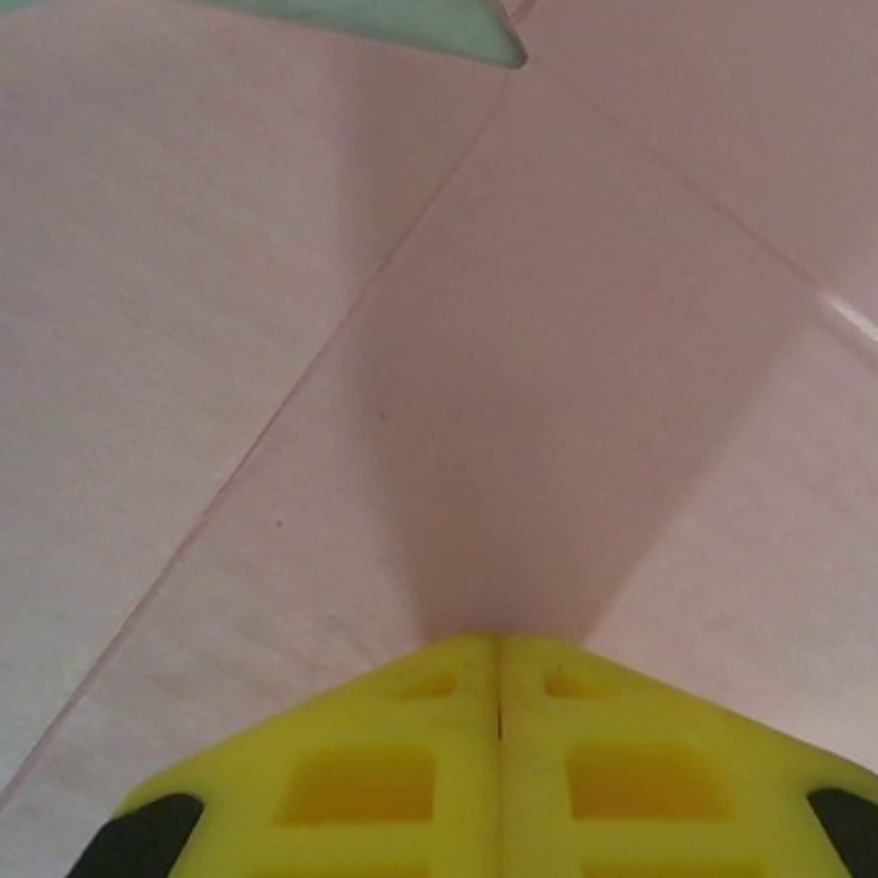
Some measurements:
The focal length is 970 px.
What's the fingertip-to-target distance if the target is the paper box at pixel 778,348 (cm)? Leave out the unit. 4.3
